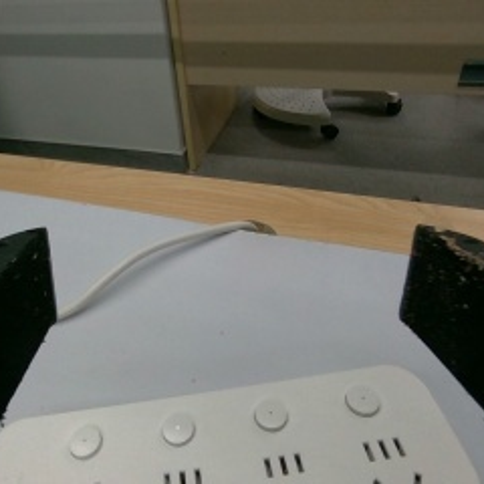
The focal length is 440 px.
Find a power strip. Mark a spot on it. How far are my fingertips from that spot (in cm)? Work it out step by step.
Where the fingertips would meet: pixel (225, 267), depth ≈ 11.2 cm
Power strip: pixel (349, 428), depth ≈ 19.0 cm
Forward = object depth - fingertip depth = 19.0 - 11.2 = 7.8 cm
Right of the fingertips ≈ 6.0 cm
Down from the fingertips ≈ 7.5 cm
Straight-line distance = √(forward² + right² + down²) = √(7.8² + 6.0² + 7.5²) = 12.4 cm
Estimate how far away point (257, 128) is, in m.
1.876
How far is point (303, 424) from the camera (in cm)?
19.3
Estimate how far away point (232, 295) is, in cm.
30.1
